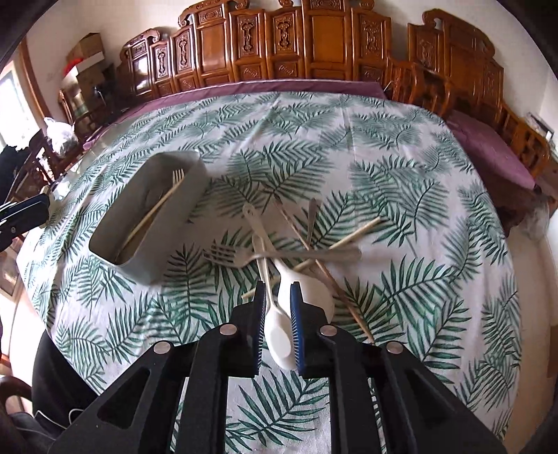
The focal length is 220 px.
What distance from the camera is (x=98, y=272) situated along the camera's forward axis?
0.254 metres

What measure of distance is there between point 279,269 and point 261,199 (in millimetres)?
112

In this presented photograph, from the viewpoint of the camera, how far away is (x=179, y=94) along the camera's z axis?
1.121 meters

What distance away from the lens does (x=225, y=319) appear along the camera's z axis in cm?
20.8

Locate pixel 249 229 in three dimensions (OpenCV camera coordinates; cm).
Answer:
(-3.5, -0.8, 26.9)

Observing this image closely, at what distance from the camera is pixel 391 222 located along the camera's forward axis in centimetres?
25.3

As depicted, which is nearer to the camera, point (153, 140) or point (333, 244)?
point (333, 244)

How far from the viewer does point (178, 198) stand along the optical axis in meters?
0.257

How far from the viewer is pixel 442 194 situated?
271 millimetres

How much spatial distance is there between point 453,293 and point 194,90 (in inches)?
60.48

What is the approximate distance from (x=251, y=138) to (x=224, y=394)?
1.377ft

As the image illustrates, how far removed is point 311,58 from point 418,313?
1.260 m

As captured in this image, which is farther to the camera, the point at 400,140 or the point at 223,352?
the point at 400,140

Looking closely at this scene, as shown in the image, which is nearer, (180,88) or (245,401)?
(245,401)

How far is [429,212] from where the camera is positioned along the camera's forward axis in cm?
25.4

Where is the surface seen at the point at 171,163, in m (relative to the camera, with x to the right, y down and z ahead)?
(-0.185, -0.125, 0.328)

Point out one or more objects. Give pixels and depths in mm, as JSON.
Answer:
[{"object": "glossy white spoon", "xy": [279, 335], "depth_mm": 181}, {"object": "leaf-print cloth", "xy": [401, 167], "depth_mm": 310}]

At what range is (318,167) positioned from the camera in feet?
1.062
